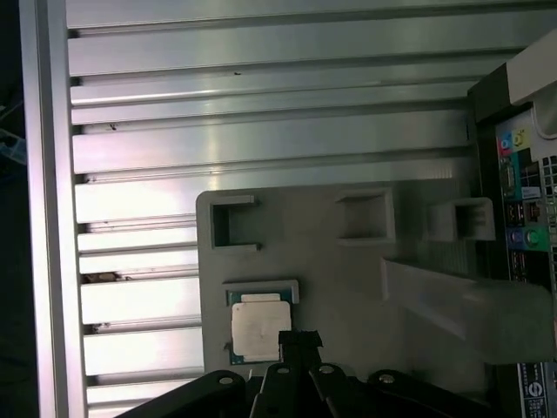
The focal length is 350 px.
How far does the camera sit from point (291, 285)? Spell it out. Twenty-five centimetres.
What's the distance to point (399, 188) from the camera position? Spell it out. Twenty-seven centimetres.
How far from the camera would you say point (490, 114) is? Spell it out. Twenty-four centimetres.
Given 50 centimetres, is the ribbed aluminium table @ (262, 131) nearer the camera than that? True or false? True.
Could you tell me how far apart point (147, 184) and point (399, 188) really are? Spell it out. Twenty centimetres.
